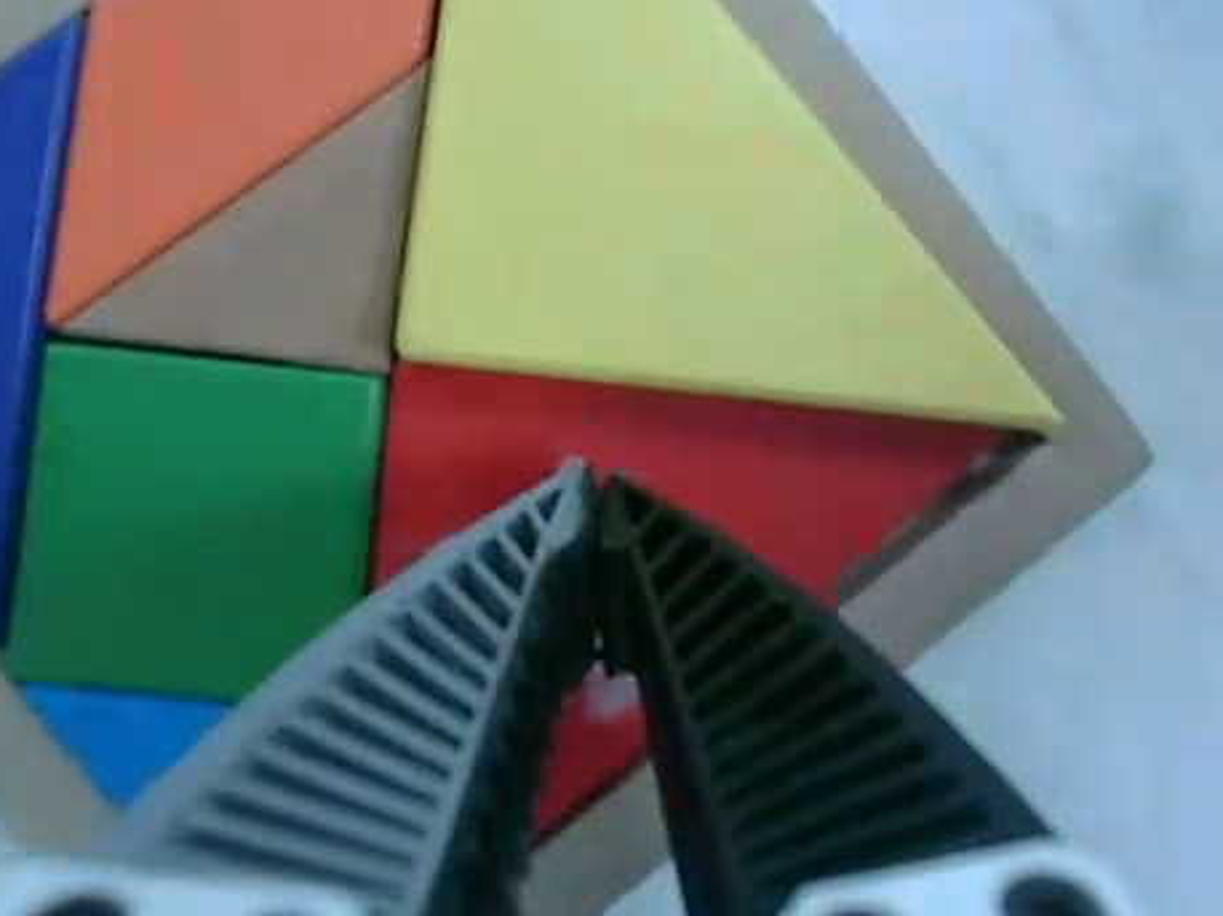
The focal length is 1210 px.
> Check whether the green square measures more than 5 cm from side to side. Yes or no?
no
> Could you tell me how far apart the large yellow triangle @ <642, 166> and the green square @ <188, 514> really are?
about 6.0 cm
> From where this photo was taken, how far away is the large yellow triangle @ <642, 166>?
about 12.9 cm
> Quick one: depth of the orange parallelogram?
about 12.6 cm
